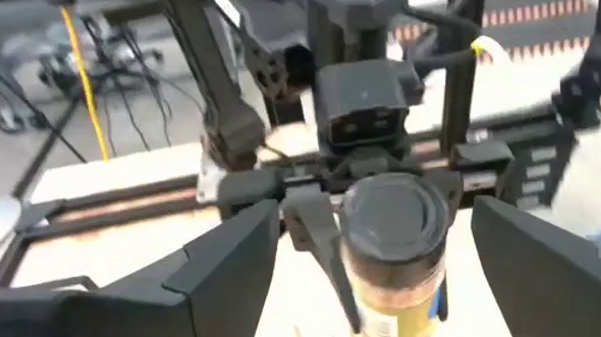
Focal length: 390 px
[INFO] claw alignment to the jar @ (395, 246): right 0.9 centimeters, down 2.5 centimeters
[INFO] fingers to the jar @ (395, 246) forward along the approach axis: 2.4 centimeters
